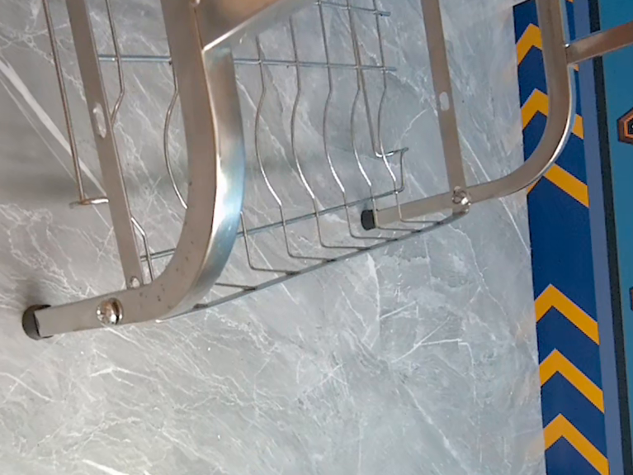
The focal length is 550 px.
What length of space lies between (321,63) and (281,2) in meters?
0.34

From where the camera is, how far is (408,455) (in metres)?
0.51

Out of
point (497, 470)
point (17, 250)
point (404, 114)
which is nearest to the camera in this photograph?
point (17, 250)

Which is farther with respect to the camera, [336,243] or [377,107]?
[377,107]

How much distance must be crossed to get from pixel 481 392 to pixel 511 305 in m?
0.13

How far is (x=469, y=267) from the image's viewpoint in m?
0.65

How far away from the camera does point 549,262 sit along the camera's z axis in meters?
0.86

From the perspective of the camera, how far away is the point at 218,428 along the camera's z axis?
1.094 feet

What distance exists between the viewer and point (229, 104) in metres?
0.15

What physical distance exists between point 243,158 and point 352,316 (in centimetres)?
32.2

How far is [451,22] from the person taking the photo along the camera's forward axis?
26.72 inches

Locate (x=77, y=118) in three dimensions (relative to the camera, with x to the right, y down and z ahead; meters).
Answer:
(-0.127, -0.059, 0.282)

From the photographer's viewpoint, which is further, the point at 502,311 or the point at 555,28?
the point at 502,311

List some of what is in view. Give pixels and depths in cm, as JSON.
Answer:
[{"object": "dish rack", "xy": [200, 112], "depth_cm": 15.1}]

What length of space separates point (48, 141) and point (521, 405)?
0.65 m

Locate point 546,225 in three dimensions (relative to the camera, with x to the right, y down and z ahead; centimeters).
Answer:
(29.4, -0.7, 86.3)

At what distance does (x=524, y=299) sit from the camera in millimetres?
773

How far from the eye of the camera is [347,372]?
17.74 inches
